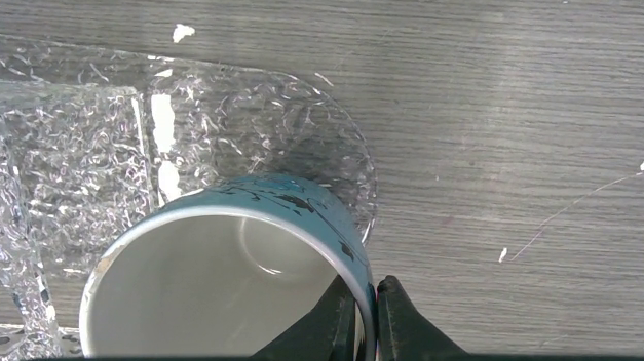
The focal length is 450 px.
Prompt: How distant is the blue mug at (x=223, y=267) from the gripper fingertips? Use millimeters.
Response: Approximately 79 millimeters.

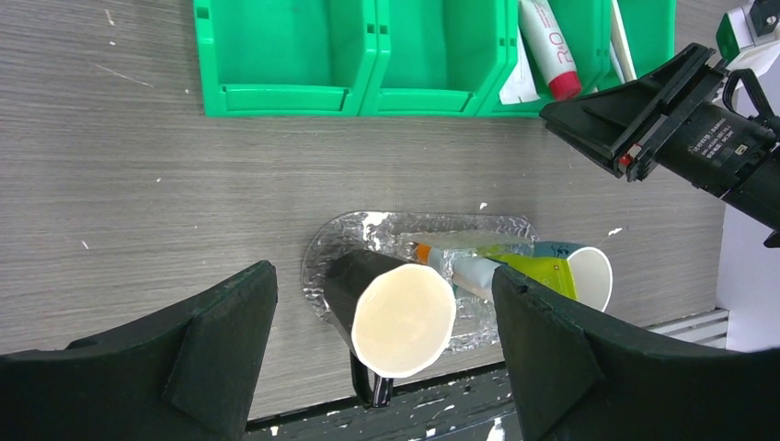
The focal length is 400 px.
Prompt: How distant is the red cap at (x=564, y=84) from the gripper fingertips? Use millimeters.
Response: Approximately 337 millimeters.

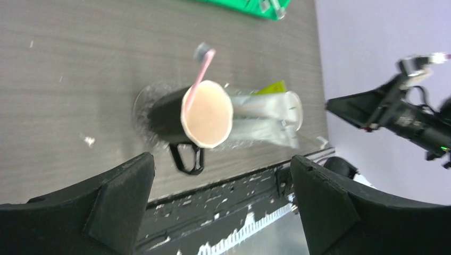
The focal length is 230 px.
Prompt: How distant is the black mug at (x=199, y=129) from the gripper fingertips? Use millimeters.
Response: Approximately 136 millimeters.

